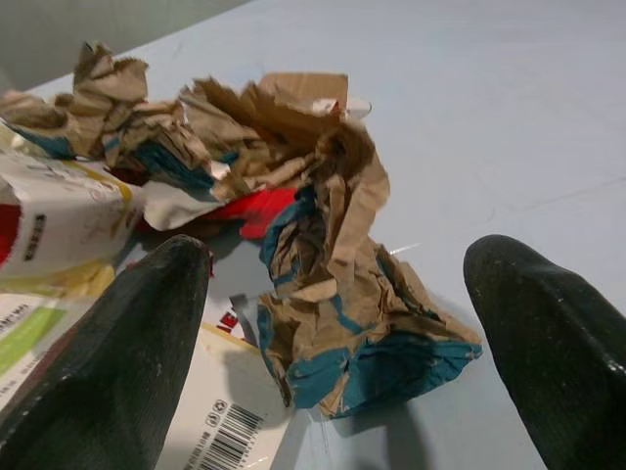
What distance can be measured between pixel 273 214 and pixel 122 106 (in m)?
0.087

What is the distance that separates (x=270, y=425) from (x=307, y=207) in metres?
0.076

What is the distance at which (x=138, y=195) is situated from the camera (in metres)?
0.180

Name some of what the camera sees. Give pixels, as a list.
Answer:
- wad [342, 294]

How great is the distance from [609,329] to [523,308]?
1.6 cm

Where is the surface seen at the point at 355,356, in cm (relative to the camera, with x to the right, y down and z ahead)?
(1.4, 4.0, 12.6)

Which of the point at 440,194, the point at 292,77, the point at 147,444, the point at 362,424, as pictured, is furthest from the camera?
the point at 292,77

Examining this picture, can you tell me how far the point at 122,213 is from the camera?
6.75 inches

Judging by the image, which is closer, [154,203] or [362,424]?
[362,424]

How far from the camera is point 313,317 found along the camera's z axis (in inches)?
4.50

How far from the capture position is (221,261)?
0.606ft

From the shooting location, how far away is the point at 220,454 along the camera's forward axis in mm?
118

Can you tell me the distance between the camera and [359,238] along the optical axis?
0.088 meters

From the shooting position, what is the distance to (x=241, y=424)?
4.93 inches

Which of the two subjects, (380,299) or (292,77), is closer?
(380,299)

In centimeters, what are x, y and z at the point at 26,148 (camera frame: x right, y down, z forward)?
(-13.4, -3.9, 18.6)

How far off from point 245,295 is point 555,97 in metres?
0.268

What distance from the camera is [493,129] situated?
0.263 meters
